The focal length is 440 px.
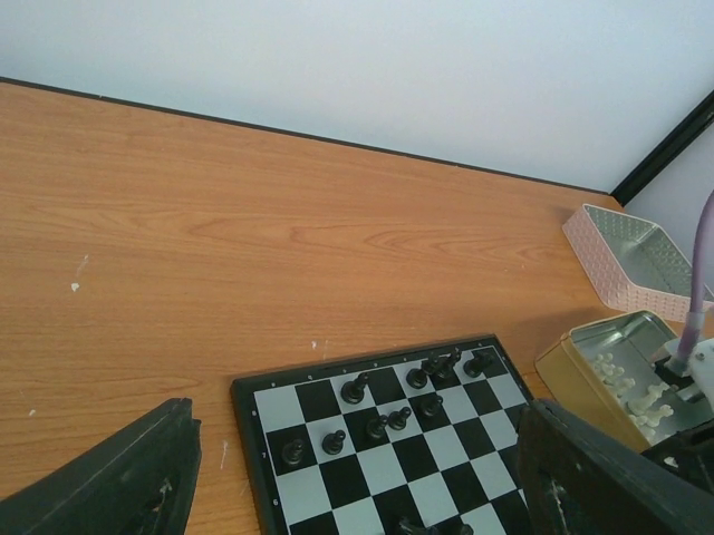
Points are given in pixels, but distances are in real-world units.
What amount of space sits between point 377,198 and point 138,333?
34.6cm

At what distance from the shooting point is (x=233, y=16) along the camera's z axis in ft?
1.710

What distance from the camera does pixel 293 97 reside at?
24.43 inches

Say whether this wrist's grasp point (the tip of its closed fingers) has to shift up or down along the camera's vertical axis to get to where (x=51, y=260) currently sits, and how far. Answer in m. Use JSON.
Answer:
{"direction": "up", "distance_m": 0.042}

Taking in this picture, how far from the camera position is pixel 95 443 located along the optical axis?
29.0cm

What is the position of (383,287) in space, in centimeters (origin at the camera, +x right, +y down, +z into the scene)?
(3.3, 2.0, 48.1)

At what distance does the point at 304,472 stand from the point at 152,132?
429 mm

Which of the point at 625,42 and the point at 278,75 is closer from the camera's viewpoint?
the point at 278,75

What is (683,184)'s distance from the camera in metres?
0.819

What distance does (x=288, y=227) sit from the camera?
492 millimetres

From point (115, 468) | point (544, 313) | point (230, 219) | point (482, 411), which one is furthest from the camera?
point (544, 313)

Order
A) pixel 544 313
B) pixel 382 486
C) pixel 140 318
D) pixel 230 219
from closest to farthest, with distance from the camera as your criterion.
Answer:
pixel 382 486 < pixel 140 318 < pixel 230 219 < pixel 544 313

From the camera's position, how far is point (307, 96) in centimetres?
62.3

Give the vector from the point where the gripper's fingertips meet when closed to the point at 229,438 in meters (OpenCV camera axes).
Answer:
(-0.093, 0.091, 0.226)

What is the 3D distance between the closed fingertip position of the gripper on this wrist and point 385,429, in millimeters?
274

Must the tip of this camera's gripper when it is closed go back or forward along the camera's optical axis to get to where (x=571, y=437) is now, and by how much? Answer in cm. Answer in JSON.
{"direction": "back", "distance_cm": 2.3}

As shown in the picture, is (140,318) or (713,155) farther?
(713,155)

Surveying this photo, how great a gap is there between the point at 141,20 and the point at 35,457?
1.554 ft

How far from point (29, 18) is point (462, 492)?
653 mm

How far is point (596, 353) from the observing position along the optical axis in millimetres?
516

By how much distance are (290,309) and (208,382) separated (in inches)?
4.17

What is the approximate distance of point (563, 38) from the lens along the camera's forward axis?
0.628 m

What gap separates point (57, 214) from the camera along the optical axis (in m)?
0.398

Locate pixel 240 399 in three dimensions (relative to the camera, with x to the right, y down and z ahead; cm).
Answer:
(-8.5, 9.9, 32.8)

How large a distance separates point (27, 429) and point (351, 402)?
8.82 inches

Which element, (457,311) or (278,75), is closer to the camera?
(457,311)

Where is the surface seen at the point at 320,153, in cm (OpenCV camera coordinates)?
(-4.6, -16.2, 61.2)
